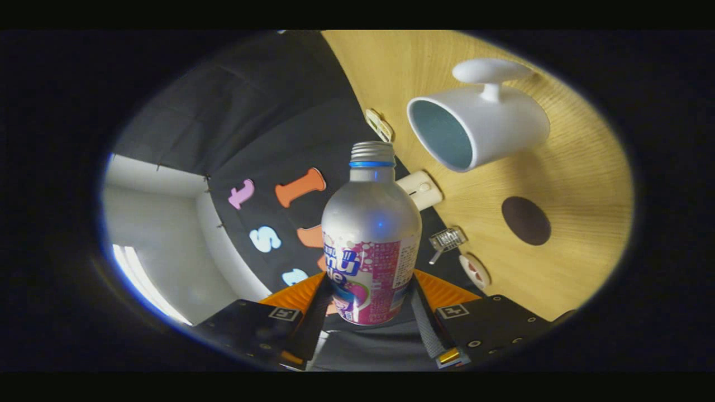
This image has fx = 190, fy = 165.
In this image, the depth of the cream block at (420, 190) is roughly 436 millimeters.
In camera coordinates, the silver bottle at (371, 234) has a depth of 94 millimeters.
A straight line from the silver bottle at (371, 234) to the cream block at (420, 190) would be 377 millimeters long.
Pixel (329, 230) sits 105 millimeters from the camera.
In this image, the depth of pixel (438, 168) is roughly 401 millimeters.
